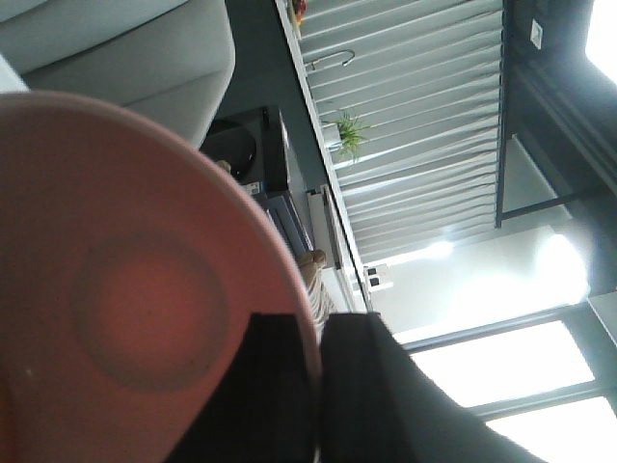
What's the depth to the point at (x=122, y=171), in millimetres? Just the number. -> 140
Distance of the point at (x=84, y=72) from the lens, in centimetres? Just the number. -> 98.9
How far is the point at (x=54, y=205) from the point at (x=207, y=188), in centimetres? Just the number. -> 5.6
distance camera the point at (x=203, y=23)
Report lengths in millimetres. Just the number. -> 1028
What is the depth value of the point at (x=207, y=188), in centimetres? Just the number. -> 13.1
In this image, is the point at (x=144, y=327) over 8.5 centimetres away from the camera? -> Yes
